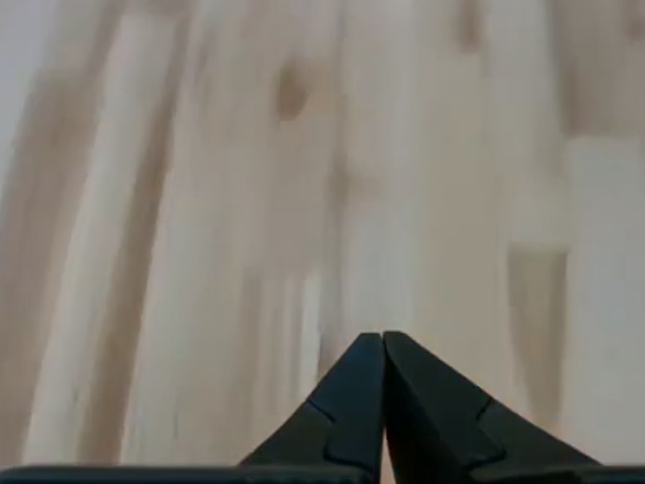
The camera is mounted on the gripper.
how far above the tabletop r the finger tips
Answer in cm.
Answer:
14.5
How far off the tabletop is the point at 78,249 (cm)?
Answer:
0.0
